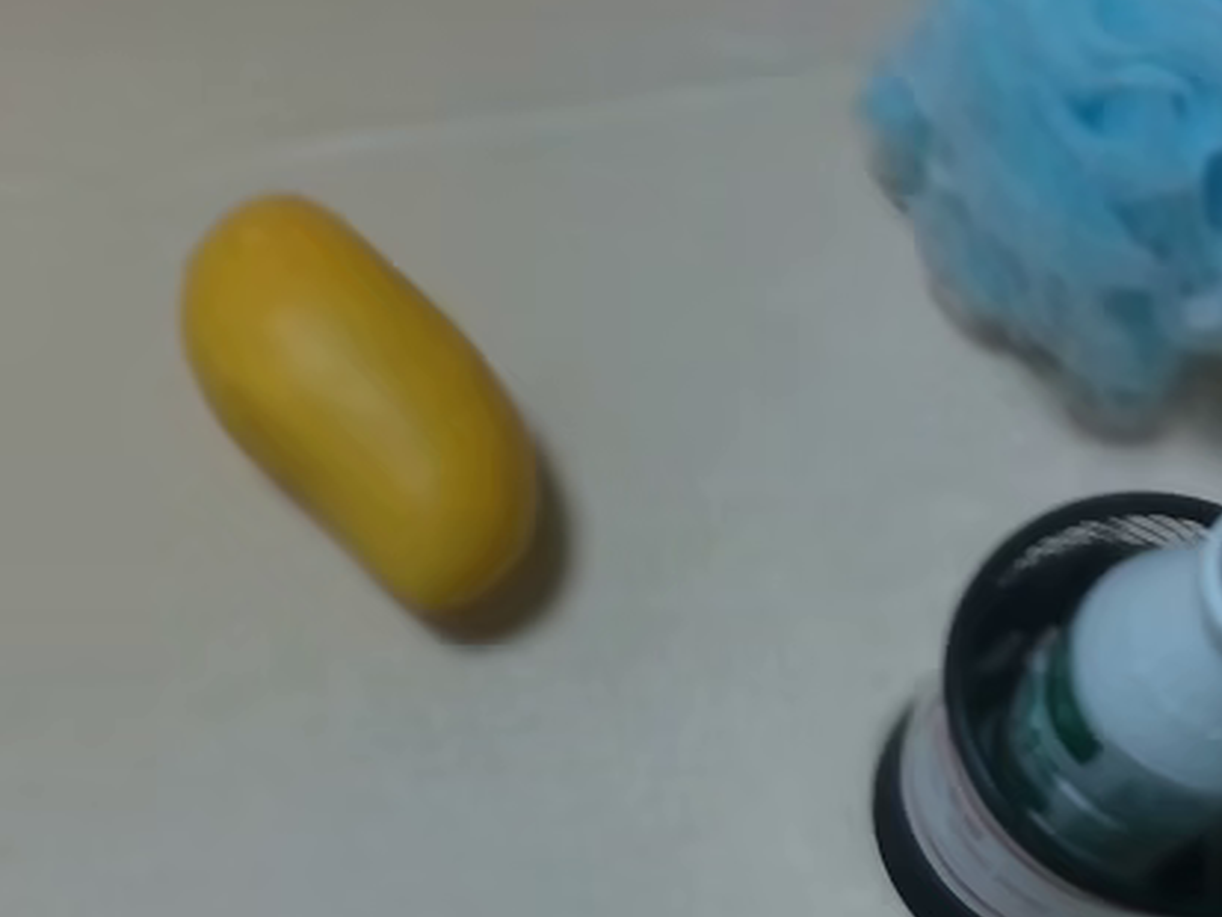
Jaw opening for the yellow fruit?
5.6 centimeters
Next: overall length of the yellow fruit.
11.0 centimeters
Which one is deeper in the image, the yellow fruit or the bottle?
The yellow fruit
